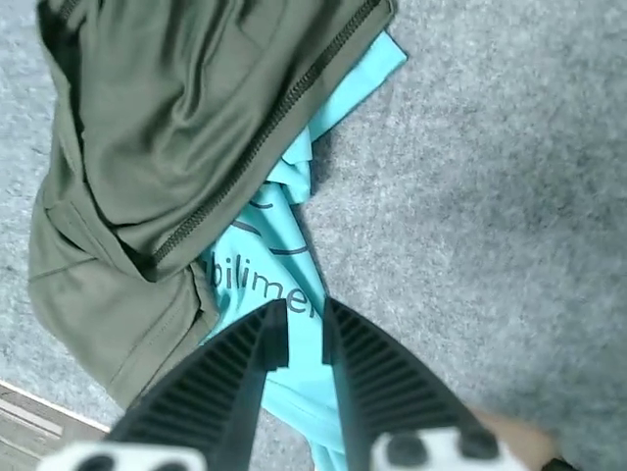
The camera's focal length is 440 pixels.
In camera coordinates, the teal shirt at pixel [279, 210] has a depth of 24.1 centimetres.
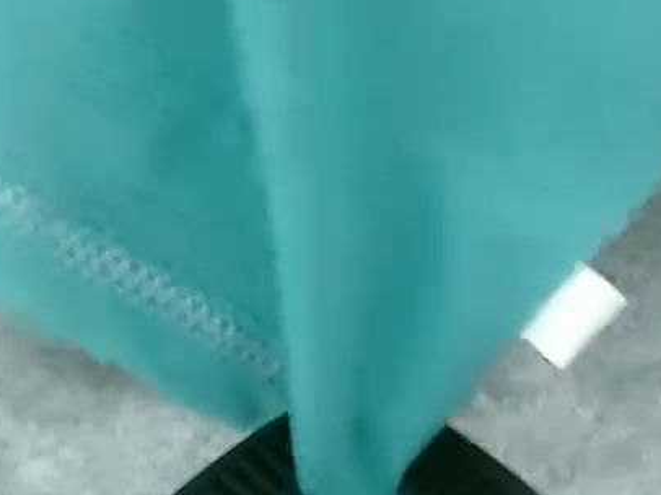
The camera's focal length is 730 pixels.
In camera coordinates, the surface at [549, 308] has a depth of 11.3 centimetres.
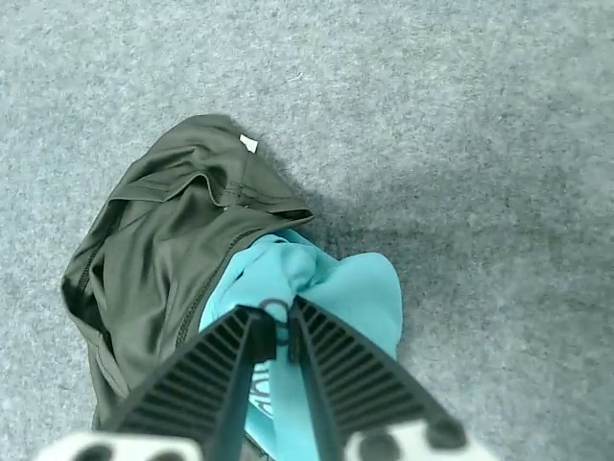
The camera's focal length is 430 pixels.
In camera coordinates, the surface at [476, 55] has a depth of 31.1 centimetres.
